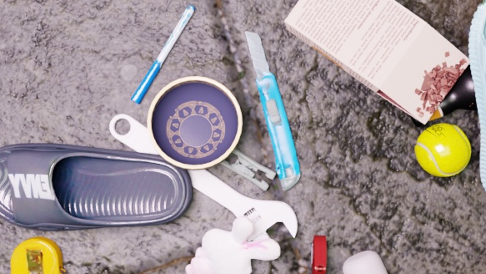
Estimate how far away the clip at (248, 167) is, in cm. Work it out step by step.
Opposite edges: (224, 161), (268, 188)
Real size across the line of sight ≈ 6.6 cm
Size in pixels = sqrt((268 - 224)^2 + (188 - 161)^2) = 52 px
Focal length ≈ 760 px
Distance = focal length * real size / size in pixels = 760 * 6.6 / 52 = 96.5 cm
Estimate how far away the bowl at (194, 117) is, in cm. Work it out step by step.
Opposite edges: (147, 123), (242, 123)
Real size across the line of sight ≈ 11.7 cm
Size in pixels = 242 - 147 = 95 px
Distance = focal length * real size / size in pixels = 760 * 11.7 / 95 = 93.6 cm
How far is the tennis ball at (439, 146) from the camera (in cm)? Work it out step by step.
Opposite edges: (414, 149), (471, 149)
Real size across the line of sight ≈ 7.0 cm
Size in pixels = 471 - 414 = 57 px
Distance = focal length * real size / size in pixels = 760 * 7.0 / 57 = 93.3 cm
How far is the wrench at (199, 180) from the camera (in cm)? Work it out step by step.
Opposite edges: (109, 128), (296, 234)
Real size across the line of sight ≈ 27.0 cm
Size in pixels = sqrt((296 - 109)^2 + (234 - 128)^2) = 215 px
Distance = focal length * real size / size in pixels = 760 * 27.0 / 215 = 95.4 cm
